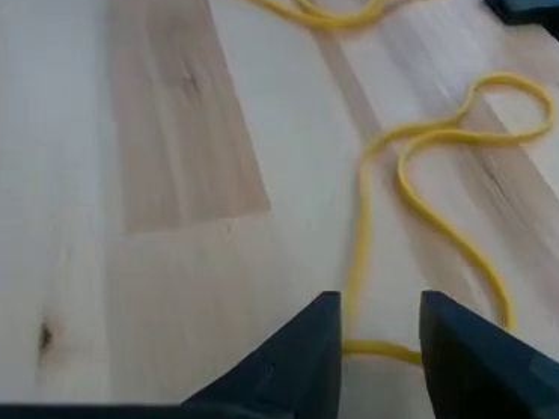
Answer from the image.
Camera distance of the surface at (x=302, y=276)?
12.3 centimeters.
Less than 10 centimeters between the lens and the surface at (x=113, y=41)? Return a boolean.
False
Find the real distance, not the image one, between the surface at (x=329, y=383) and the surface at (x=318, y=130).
9.6 centimeters.
